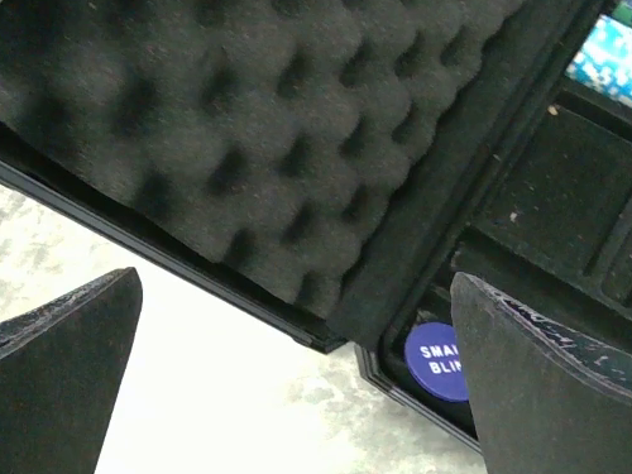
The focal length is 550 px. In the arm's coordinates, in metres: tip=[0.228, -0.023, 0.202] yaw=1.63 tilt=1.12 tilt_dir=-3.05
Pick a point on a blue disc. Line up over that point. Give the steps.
Blue disc: pixel (430, 349)
Spot straight below the gripper: (322, 314)
Gap right in the picture ≈ 0.057 m
Gap up in the picture ≈ -0.017 m
Picture right, in the arm's axes = (cos(yaw), sin(yaw)) = (cos(1.63), sin(1.63)) = (-0.059, 0.998)
Picture up, in the arm's axes = (-sin(yaw), cos(yaw)) = (-0.998, -0.059)
Move = gap right × picture right + gap up × picture up = 0.057 × (-0.059, 0.998) + (-0.017) × (-0.998, -0.059) = (0.014, 0.058) m
Target = tip + move = (0.228, -0.023) + (0.014, 0.058) = (0.242, 0.035) m
Length of the move = √(0.014² + 0.058²) = 0.060 m
Already lined up (within 0.02 m)? 0.060 ≥ 0.02, so no
